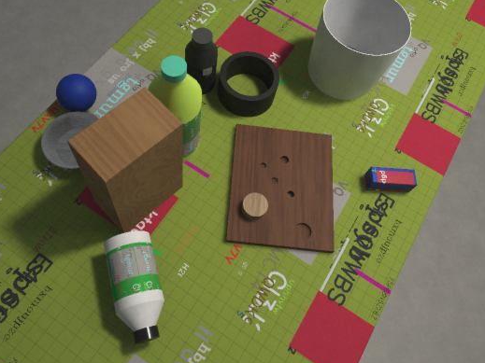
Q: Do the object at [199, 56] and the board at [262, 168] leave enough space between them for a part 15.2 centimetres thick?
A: nope
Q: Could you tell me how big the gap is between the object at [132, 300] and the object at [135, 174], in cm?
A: 1.6 centimetres
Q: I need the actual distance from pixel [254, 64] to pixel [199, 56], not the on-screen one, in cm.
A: 11.7 centimetres
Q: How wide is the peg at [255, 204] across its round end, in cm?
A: 3.5 centimetres
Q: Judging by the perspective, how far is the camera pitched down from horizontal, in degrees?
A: 66°
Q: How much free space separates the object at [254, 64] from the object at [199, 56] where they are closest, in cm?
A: 0.7 centimetres
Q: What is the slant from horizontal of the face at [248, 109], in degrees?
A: 90°
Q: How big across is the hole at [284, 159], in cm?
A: 1.3 centimetres
